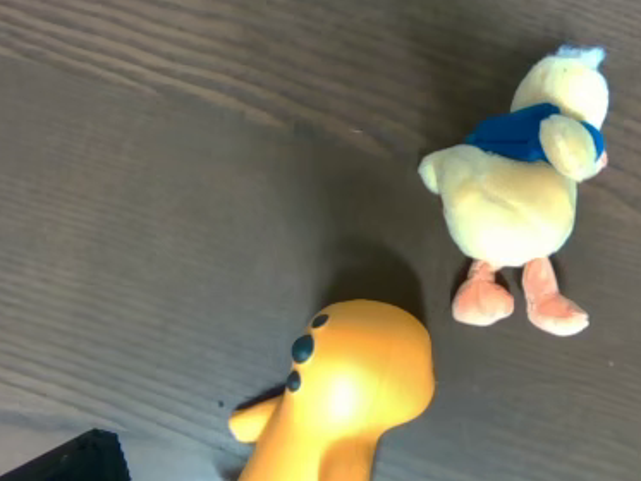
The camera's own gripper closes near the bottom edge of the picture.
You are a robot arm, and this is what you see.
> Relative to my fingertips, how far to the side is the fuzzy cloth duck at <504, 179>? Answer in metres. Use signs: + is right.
0.06
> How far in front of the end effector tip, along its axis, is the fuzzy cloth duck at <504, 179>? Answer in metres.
0.18
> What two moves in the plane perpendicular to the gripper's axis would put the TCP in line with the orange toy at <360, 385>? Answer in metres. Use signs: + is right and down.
(-0.01, 0.08)
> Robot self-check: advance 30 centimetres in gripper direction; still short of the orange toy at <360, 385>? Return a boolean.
false
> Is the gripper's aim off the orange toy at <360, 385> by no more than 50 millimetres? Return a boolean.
false
